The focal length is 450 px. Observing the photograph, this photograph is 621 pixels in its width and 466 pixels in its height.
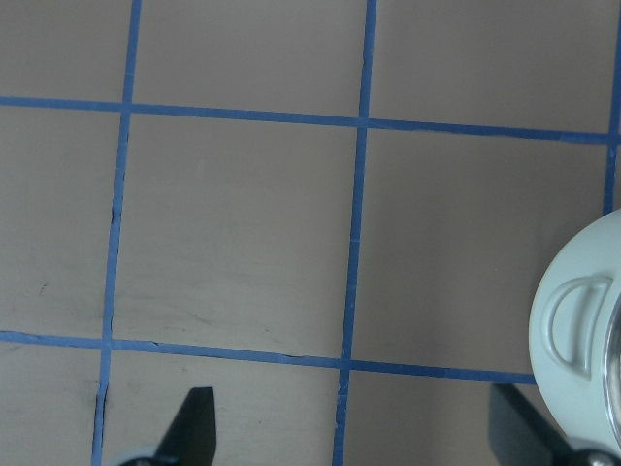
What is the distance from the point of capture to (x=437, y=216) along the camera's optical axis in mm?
443

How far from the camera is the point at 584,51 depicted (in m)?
0.44

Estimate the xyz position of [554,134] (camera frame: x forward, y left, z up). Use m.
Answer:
(0.440, -0.235, 0.096)

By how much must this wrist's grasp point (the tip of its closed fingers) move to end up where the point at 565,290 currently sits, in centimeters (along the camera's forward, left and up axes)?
(15.2, -16.3, 1.8)

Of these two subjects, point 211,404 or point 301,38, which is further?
point 301,38

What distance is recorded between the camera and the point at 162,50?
0.46 metres

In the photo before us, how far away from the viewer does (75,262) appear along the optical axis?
45.7cm

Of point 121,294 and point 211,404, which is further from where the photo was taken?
point 121,294

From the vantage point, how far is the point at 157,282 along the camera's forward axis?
453mm

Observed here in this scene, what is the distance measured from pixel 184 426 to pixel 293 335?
33.0cm

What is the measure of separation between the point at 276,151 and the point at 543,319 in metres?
0.28

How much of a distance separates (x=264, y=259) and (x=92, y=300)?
0.592 ft

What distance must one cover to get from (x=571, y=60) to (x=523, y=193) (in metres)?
0.14

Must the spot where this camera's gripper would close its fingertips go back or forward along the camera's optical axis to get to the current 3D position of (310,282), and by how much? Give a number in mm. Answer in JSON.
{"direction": "forward", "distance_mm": 286}

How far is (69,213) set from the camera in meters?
0.46

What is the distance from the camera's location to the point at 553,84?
44.1 centimetres

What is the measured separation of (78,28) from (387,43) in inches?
12.58

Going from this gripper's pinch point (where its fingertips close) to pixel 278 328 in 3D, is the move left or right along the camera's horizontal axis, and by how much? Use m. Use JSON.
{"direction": "left", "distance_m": 0.047}

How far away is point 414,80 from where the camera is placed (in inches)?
17.62

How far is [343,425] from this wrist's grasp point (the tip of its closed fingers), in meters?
0.31

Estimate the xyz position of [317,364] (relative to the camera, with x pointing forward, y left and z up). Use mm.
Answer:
(443, -3, -131)

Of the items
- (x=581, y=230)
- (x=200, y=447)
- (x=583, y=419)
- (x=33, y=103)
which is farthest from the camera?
(x=33, y=103)

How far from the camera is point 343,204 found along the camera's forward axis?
1.467 feet

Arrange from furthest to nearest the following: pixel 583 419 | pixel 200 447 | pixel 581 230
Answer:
pixel 581 230, pixel 583 419, pixel 200 447

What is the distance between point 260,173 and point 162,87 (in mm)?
134

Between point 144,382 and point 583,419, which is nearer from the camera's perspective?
point 583,419

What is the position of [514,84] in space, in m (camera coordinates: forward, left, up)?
(0.443, -0.197, 0.145)
